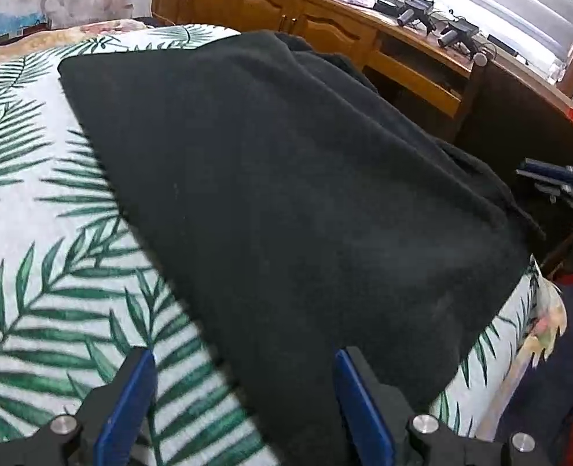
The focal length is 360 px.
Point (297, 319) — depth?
137mm.

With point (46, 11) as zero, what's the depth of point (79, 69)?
-1087mm.

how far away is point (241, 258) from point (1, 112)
227mm.

